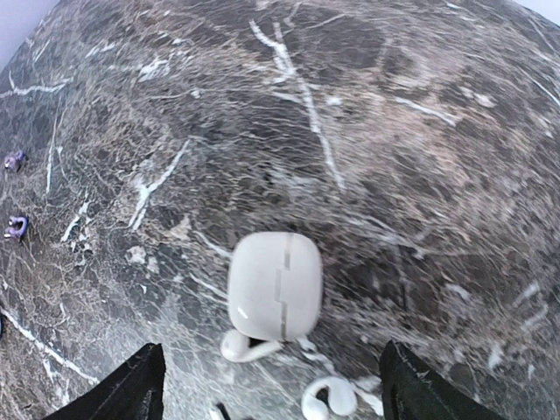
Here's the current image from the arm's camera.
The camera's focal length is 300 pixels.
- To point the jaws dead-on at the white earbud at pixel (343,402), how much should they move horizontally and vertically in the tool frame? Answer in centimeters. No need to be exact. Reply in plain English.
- In the gripper's own frame, pointing the fingers straight at the white earbud at pixel (343,402) calls for a shift of 3 centimeters right and 5 centimeters down.
